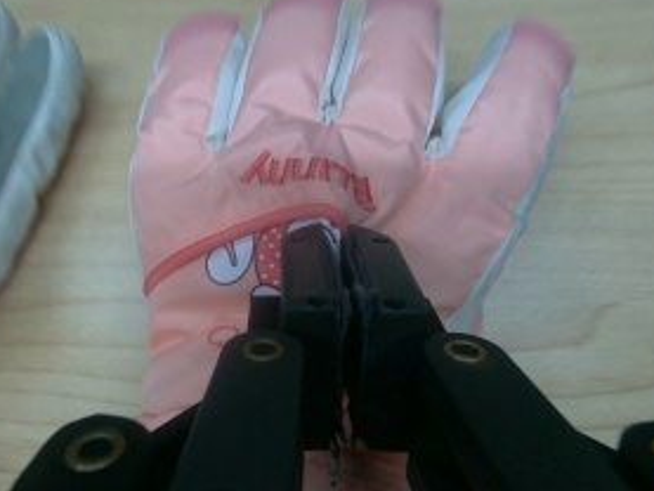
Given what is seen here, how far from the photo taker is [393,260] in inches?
3.73

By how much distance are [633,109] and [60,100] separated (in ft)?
0.67

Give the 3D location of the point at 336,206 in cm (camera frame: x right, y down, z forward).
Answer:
(0.2, -1.0, 12.8)

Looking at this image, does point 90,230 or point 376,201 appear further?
point 90,230

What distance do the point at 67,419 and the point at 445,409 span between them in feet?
0.41

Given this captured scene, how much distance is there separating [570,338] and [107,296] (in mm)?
144

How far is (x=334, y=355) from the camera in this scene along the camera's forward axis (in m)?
0.08

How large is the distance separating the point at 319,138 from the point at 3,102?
0.382 ft

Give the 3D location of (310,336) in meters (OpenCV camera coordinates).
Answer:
(-0.003, 0.014, 0.080)

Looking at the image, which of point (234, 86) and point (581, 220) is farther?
point (581, 220)

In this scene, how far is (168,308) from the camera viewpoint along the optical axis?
0.13 metres

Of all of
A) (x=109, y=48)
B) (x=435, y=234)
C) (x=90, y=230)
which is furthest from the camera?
(x=109, y=48)

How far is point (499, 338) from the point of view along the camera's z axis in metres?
0.16

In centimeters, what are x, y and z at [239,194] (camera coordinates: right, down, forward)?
(-2.3, -1.3, 13.0)

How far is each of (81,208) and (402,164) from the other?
116 millimetres

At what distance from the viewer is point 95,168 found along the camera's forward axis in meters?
0.19

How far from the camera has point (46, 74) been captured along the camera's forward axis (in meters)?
0.17

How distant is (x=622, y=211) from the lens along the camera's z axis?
0.18m

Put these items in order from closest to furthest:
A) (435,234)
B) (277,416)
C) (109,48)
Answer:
(277,416) < (435,234) < (109,48)

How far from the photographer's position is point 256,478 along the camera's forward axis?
0.05 m

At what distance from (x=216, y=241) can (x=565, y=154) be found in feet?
0.43

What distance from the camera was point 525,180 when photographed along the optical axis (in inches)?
5.45

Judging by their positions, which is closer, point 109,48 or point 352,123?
point 352,123
